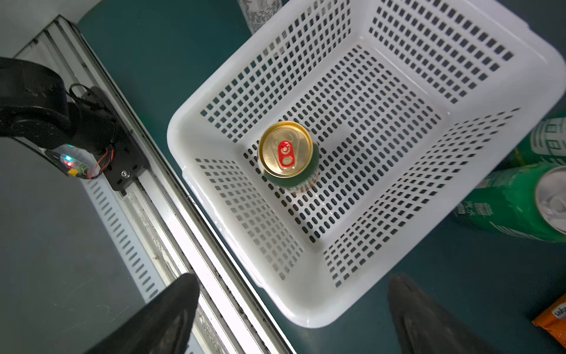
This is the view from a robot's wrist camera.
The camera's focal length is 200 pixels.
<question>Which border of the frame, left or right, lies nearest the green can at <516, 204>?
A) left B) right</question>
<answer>B</answer>
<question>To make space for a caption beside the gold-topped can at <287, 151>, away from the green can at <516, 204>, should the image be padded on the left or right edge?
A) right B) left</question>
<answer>B</answer>
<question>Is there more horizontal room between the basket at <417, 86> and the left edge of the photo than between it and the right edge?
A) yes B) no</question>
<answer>A</answer>
